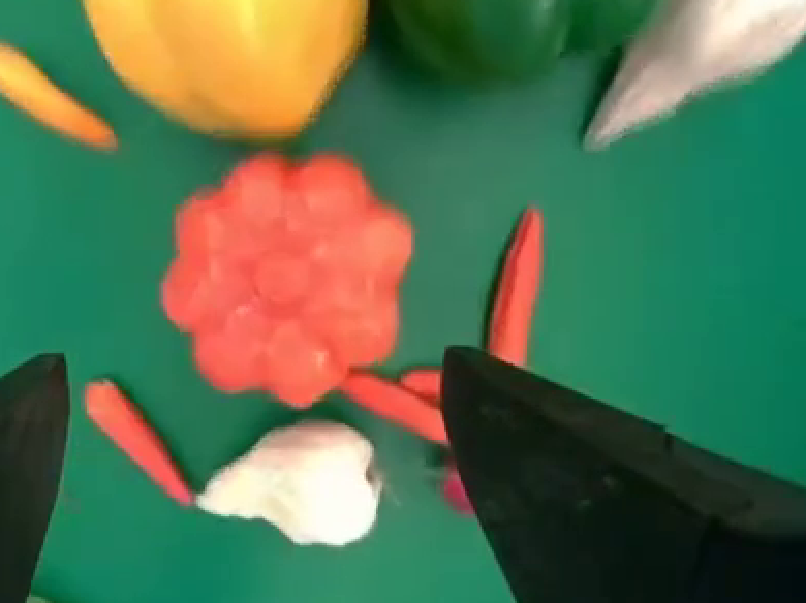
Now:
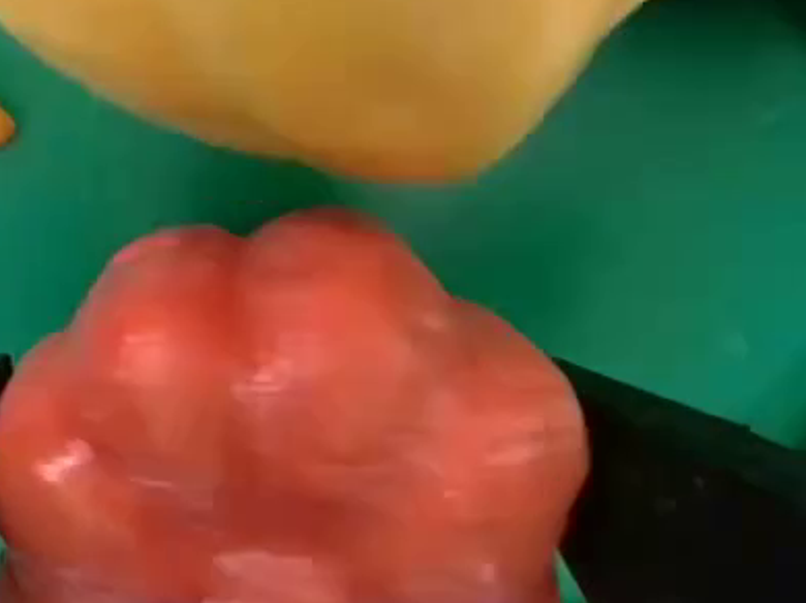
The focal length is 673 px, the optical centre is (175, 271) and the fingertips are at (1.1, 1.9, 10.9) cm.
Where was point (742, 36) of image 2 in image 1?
[429, 86]
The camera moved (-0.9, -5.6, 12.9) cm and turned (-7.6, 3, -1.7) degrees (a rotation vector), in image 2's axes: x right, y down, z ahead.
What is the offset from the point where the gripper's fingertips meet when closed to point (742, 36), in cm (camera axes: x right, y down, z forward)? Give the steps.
In image 1: (429, 86)
Lens distortion: small
With the camera's turn undone = (429, 86) rotated by (7.6, -3, 1.7) degrees = (407, -2)
Disparity in x = 407 - 742 = -335 px
Pixels from centre = 407 - 175 = 232 px
Depth = (focal length · move right - pixels from centre · move ahead) / disparity = (673 · (-0.9) - 232 · 12.9) / (-335) = (-605.7 - 2992.8) / (-335) = -3598.5 / (-335) = 10.7 cm
Right of the camera ≈ 9.2 cm
Down from the camera ≈ -3.8 cm
From the fingertips = (right, down, depth) - fingertips = (9.2, -3.8, 10.7) - (1.1, 1.9, 10.9) = (8.1, -5.7, -0.2) cm
If I closed now, would that point be between the fingertips? no
